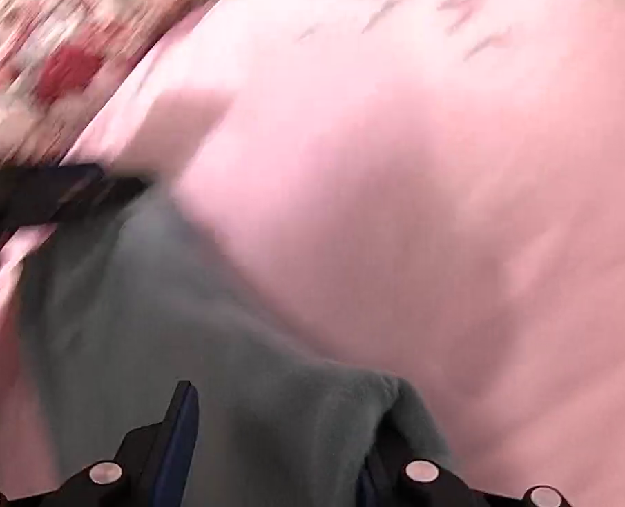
[request] Which one is more in the foreground, the pants near (283, 455) or the point at (415, 163)?
[reply] The closer one is the pants near (283, 455).
[request] Which one is more in the foreground, the point at (111, 70) or the point at (291, 274)?
[reply] The closer one is the point at (291, 274).
[request] Which one is more in the foreground, the point at (324, 226) or the point at (622, 385)?
[reply] The closer one is the point at (622, 385).
[request] Which one is more in the foreground, the point at (82, 16) or the point at (281, 127)?
[reply] The closer one is the point at (281, 127).
